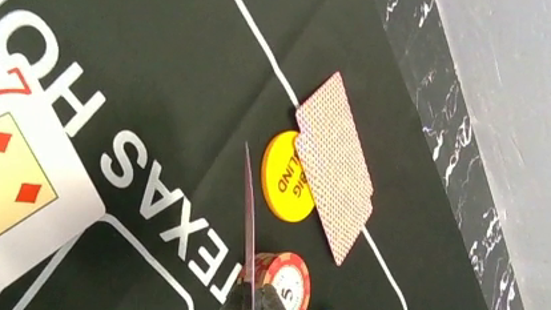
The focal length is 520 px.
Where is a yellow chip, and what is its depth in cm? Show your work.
Pixel: (282, 176)
Endpoints: (273, 138), (295, 223)
Apparent span = sqrt((295 - 273)^2 + (223 - 138)^2) = 88 px
Actual span: about 4.8 cm
Distance from the camera = focal length * actual span / apparent span = 520 * 4.8 / 88 = 28.4 cm
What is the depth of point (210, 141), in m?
0.240
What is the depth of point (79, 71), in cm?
18.8
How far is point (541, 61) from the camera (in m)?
0.447
